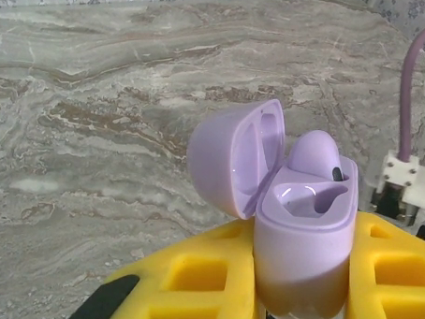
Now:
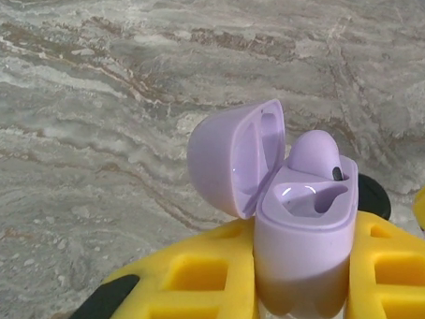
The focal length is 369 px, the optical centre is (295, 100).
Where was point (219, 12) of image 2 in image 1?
[226, 69]
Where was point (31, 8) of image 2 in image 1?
[77, 87]
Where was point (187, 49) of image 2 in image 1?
[203, 107]
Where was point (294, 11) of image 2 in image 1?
[290, 59]
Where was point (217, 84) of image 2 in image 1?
hidden
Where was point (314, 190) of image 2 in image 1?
moved
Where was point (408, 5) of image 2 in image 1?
[392, 38]
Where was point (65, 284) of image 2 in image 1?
hidden
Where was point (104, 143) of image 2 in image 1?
[147, 197]
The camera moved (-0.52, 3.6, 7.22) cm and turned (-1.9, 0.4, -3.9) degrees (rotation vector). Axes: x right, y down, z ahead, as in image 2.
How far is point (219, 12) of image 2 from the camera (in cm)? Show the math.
Match in image 1: (226, 69)
Lens distortion: small
With the camera's turn undone = (226, 69) rotated by (1.9, -0.4, 3.9) degrees = (226, 52)
Parallax in y = 52 - 12 = 40 px
Pixels from centre = 52 - 100 = -48 px
Depth = (focal length * move down - pixels from centre * move ahead) / parallax = (369 * 3.6 - (-48) * 7.22) / 40 = (1328.4 - (-346.56)) / 40 = 1674.96 / 40 = 41.9 cm
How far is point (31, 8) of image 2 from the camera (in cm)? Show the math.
Match in image 1: (77, 87)
Lens distortion: too large to triangulate
Depth by eye ≈ 31.2 cm
